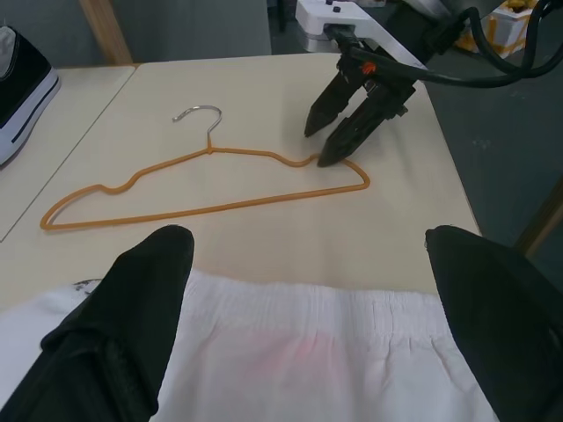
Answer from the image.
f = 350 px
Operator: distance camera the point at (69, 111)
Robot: 407 mm.
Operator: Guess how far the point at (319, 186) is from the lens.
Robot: 287 mm.
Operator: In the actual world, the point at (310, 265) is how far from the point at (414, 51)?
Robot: 171 mm.
